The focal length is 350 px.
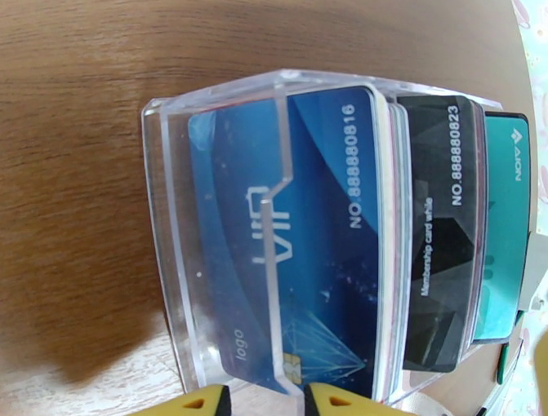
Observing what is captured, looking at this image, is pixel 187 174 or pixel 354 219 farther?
pixel 187 174

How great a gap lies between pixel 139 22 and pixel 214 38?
0.027 metres

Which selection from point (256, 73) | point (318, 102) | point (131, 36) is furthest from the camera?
point (256, 73)

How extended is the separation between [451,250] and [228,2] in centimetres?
10.7

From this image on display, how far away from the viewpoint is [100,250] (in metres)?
0.090

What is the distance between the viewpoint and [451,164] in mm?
79

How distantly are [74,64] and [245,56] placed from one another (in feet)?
0.190

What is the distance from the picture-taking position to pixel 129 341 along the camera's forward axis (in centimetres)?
9.6

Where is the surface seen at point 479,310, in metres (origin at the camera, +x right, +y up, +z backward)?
(0.078, -0.038, -0.107)

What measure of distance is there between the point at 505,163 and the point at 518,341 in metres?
0.599

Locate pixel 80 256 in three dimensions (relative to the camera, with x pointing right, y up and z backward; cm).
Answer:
(-5.6, -1.3, -8.7)

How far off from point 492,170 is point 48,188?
140mm

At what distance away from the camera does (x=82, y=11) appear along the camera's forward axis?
7.7 centimetres

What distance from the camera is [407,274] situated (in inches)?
2.99

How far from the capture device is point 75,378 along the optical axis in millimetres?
85

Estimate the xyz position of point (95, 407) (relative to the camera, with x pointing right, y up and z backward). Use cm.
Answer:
(-6.0, -6.7, -8.9)

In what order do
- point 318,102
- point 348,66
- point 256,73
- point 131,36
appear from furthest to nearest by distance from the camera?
1. point 348,66
2. point 256,73
3. point 131,36
4. point 318,102

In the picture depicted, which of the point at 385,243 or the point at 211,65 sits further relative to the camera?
the point at 211,65

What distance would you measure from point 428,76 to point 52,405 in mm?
243

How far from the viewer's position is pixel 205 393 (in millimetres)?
78

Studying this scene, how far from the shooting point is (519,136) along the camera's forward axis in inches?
3.80

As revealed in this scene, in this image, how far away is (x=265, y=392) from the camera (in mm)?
91

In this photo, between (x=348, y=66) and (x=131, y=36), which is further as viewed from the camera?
(x=348, y=66)
